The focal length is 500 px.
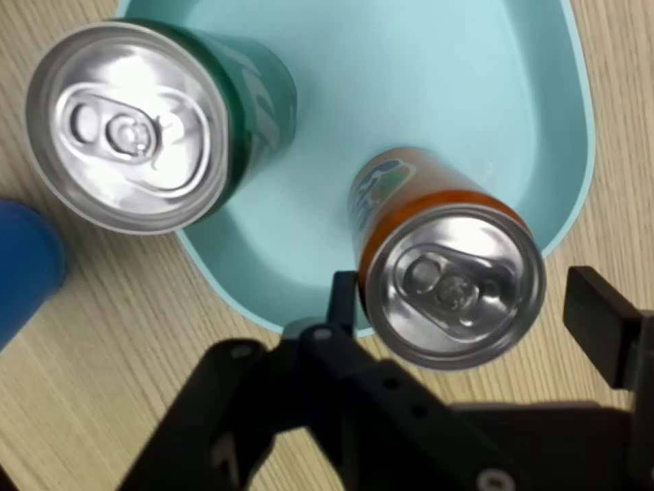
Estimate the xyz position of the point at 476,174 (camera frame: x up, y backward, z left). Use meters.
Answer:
(0.035, -0.241, -0.074)

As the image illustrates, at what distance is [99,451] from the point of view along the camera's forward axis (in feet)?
0.99

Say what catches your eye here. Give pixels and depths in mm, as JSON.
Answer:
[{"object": "teal plate", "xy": [422, 82], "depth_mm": 228}]

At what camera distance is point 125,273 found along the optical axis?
266mm

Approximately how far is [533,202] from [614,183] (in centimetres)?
4.4

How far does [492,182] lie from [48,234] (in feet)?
0.71

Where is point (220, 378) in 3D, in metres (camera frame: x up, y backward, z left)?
(-0.028, -0.106, 0.022)

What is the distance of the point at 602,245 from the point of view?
9.87 inches

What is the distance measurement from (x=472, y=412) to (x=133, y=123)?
0.11 meters

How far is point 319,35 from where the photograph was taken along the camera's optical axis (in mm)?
224

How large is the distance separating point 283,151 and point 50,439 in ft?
0.73

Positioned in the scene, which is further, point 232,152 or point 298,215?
point 298,215

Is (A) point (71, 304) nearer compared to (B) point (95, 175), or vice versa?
(B) point (95, 175)

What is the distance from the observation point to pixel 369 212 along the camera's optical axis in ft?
0.57

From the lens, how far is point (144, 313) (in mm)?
273

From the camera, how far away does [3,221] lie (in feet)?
0.75

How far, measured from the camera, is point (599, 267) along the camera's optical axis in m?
0.26

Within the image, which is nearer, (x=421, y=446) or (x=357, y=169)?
(x=421, y=446)
